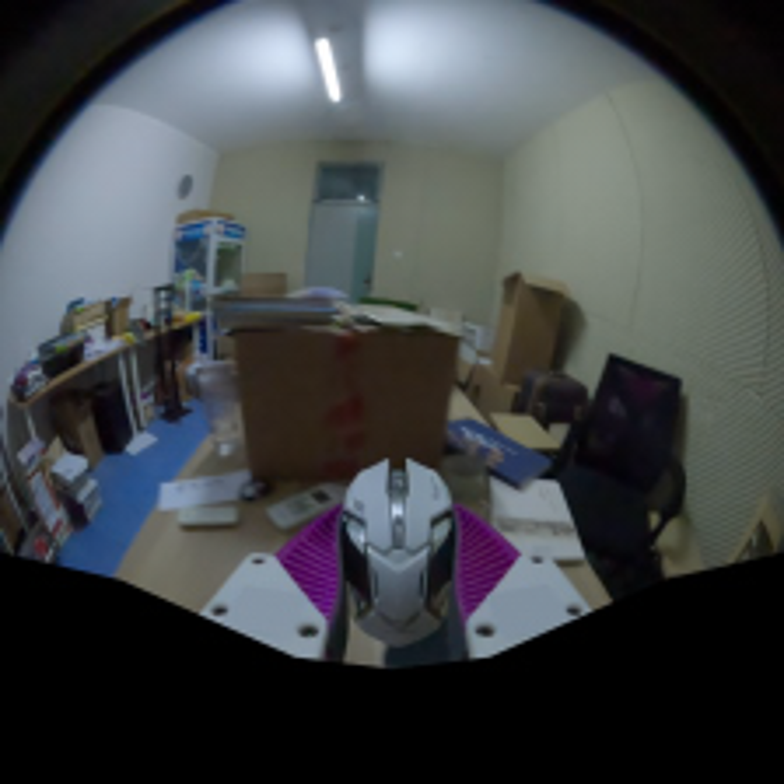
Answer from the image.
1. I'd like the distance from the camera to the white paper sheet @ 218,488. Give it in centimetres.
roughly 52.8 cm
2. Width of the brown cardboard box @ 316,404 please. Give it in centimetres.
roughly 38.8 cm
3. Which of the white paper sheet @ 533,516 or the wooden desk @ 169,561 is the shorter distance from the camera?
the wooden desk
